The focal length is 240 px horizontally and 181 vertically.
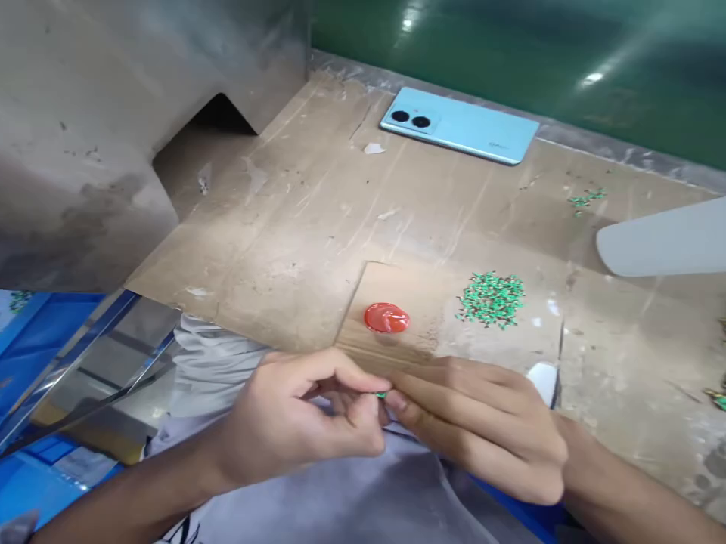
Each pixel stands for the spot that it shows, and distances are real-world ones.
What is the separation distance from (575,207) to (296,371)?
1.182 feet

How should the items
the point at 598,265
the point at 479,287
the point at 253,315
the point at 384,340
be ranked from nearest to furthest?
the point at 253,315 → the point at 384,340 → the point at 479,287 → the point at 598,265

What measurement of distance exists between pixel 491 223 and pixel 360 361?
9.19 inches

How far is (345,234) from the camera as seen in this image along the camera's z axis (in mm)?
254

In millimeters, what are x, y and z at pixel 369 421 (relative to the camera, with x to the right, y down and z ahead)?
(2, 106, 130)

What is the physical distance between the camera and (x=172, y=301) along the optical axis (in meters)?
0.196

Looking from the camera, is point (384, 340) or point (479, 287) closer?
point (384, 340)

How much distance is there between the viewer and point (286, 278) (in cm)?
22.8

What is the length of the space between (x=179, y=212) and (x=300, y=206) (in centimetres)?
13.1

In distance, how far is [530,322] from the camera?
11.05 inches

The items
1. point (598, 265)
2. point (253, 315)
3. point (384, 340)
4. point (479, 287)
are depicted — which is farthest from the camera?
point (598, 265)

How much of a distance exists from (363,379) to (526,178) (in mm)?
329

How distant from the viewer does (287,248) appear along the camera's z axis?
235 mm

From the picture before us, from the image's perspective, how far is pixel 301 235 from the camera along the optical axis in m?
0.242

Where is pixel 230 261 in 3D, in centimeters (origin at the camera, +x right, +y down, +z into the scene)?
(-13.6, -1.5, 21.8)

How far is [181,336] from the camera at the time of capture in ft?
0.920

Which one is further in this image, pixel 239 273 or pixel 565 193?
pixel 565 193

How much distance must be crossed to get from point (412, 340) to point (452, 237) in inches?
5.76

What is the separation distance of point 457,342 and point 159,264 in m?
0.317

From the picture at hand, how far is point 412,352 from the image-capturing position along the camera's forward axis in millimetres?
245

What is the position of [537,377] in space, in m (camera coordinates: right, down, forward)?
(0.157, 0.132, 0.271)

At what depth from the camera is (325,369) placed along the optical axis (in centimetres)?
13.6
